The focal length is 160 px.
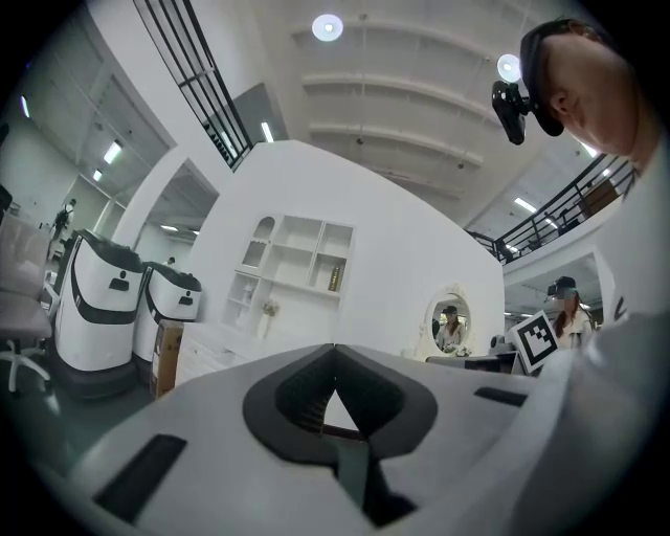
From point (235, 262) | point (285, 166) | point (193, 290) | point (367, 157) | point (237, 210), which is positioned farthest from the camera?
point (367, 157)

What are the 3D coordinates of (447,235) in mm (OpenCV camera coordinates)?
(1324, -378, 1600)

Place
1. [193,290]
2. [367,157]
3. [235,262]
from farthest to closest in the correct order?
[367,157]
[235,262]
[193,290]

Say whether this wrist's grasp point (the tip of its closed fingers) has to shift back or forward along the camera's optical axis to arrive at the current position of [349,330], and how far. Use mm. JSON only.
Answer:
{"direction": "forward", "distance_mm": 1233}

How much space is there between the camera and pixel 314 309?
1428 millimetres

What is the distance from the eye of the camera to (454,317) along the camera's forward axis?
133.8cm

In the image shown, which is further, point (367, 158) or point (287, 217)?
point (367, 158)

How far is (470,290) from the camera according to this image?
1.381 meters

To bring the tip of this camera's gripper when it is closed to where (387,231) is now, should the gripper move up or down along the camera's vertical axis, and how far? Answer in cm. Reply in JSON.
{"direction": "up", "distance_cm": 43.6}

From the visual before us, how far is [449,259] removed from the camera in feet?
4.935

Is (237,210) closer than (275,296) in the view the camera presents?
No

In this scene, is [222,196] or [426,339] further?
[222,196]

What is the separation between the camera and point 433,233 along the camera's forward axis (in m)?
1.609

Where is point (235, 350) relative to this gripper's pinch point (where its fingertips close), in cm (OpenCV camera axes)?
(-59.2, 43.6, 66.9)

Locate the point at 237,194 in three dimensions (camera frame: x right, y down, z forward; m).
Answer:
(-1.431, -1.080, 1.996)

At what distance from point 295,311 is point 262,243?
2.339 ft

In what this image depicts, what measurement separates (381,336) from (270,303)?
102.9cm

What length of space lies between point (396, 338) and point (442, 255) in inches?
39.64

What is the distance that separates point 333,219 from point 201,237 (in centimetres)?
185.3

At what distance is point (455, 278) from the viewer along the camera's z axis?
1432mm

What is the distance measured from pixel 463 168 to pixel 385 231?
203.92 inches

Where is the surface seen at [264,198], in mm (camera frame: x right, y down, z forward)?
(-927, -915, 1900)

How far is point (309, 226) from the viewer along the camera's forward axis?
157.5 cm

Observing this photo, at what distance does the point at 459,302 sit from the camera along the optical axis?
4.459 ft

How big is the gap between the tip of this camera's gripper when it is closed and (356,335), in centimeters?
134.8

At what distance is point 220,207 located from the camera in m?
1.948

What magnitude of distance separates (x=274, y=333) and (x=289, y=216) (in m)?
1.138
